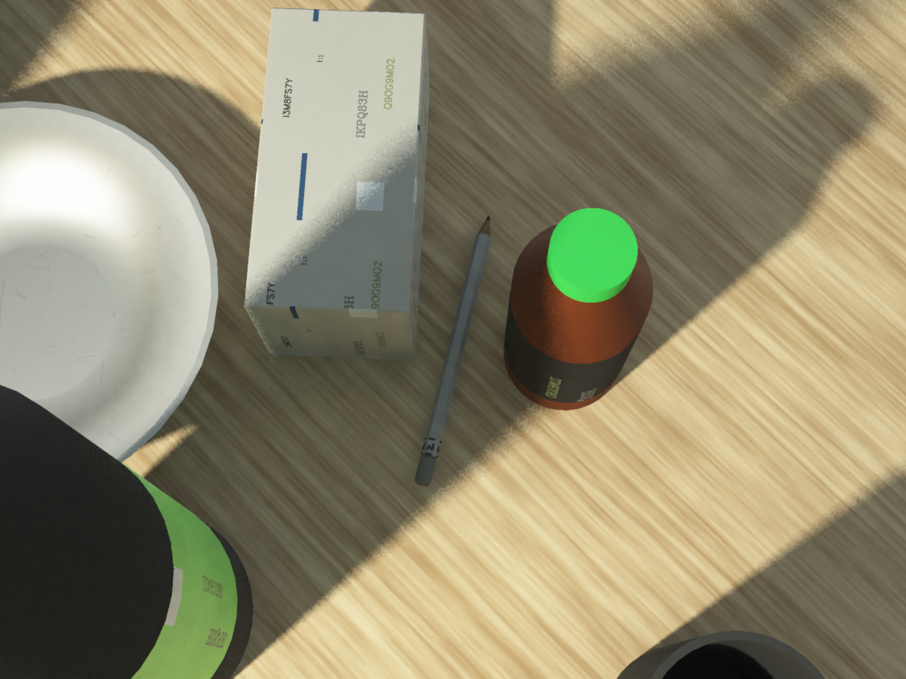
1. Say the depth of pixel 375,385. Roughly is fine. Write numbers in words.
Five hundred sixty-one millimetres
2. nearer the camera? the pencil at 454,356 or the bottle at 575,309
The bottle
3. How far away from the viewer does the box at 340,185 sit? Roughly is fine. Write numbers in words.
Five hundred eight millimetres
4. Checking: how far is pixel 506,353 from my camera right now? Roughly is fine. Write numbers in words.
Five hundred forty-two millimetres
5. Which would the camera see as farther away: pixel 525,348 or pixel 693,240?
Pixel 693,240
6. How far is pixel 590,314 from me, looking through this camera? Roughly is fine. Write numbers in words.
Four hundred fifty-two millimetres
